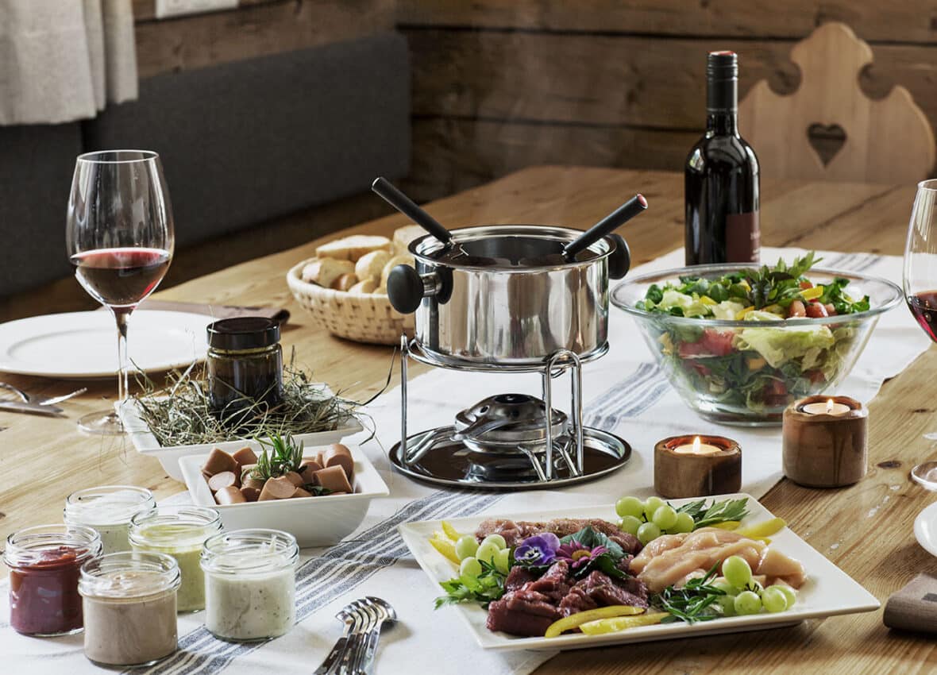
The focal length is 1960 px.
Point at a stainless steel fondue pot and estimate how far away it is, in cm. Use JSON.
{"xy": [509, 295], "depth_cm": 157.3}
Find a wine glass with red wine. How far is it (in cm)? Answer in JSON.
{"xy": [119, 243], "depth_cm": 169.8}
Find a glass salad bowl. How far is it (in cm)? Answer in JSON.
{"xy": [749, 337], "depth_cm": 168.4}
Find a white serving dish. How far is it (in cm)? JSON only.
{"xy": [810, 595], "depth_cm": 135.1}
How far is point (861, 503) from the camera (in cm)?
155.5
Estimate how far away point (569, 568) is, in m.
1.346
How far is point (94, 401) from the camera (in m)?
1.824
